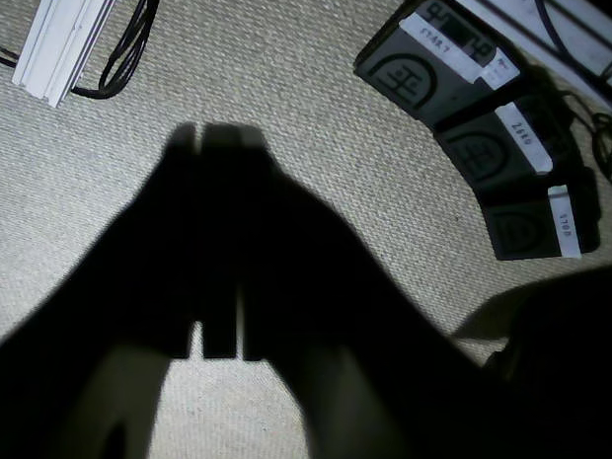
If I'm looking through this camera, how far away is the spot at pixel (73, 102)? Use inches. Estimated at 25.8 in.
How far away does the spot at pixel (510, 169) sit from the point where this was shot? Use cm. 62.6 cm, roughly.
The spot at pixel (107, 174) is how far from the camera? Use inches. Depth: 28.7 in.
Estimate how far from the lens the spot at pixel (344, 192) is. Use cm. About 72.1 cm from the camera.
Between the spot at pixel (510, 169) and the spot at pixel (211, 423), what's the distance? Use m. I'd say 0.778 m.
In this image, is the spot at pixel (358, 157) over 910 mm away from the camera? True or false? False.
